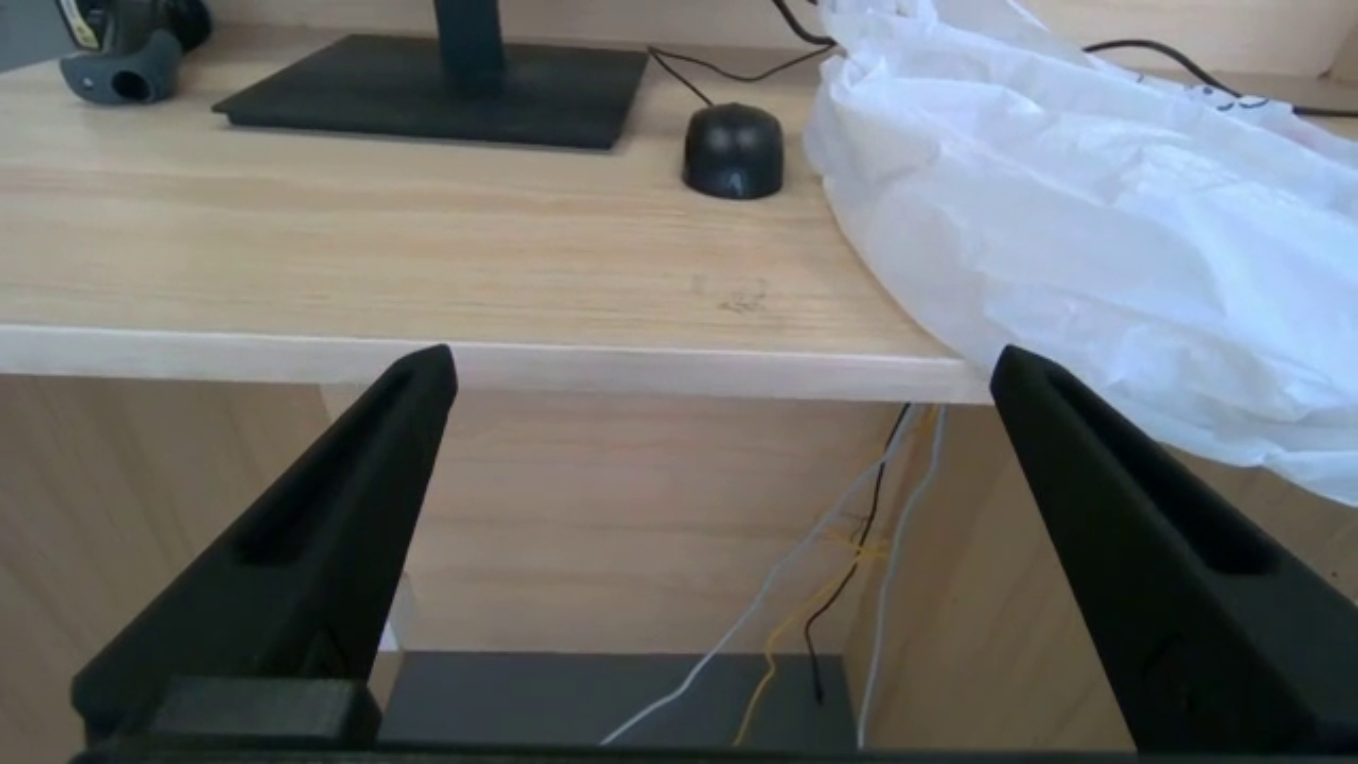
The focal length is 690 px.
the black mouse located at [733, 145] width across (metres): 0.046
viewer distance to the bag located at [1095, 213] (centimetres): 18.9
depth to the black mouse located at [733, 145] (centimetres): 32.8
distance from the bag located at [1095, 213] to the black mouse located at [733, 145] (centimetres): 17.8
